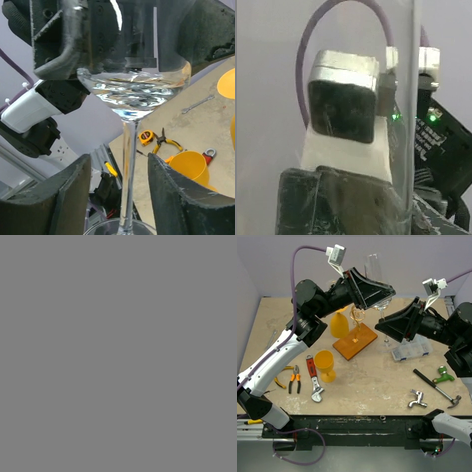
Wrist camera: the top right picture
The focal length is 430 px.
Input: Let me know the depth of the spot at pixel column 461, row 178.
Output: 289mm
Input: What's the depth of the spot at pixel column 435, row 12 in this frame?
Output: 643mm
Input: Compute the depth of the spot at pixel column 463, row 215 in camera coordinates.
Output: 321mm
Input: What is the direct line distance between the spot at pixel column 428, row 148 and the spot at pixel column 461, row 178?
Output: 30mm
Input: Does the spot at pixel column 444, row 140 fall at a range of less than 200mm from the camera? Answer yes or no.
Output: no
